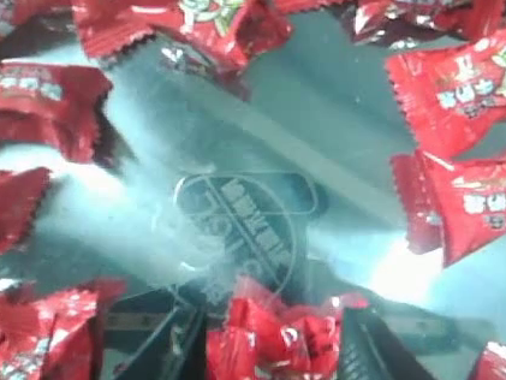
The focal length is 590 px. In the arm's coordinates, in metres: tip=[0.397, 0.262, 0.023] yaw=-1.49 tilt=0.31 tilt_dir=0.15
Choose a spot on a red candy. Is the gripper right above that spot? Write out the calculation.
Red candy: at (458, 90)
Where the gripper would land: (277, 324)
Gap right in the image ≈ 0.043 m
Gap up in the image ≈ 0.056 m
Image right, in the arm's axes = (cos(yaw), sin(yaw)) = (cos(-1.49), sin(-1.49)) = (0.081, -0.997)
Image up, in the arm's axes = (-sin(yaw), cos(yaw)) = (0.997, 0.081)
Move = gap right × image right + gap up × image up = 0.043 × (0.081, -0.997) + 0.056 × (0.997, 0.081) = (0.059, -0.038) m
Target = tip + move = (0.397, 0.262) + (0.059, -0.038) = (0.456, 0.224) m
Distance to move = √(0.059² + (-0.038)²) = 0.070 m
Lined up (within 0.02 m)? 0.070 ≥ 0.02, so no
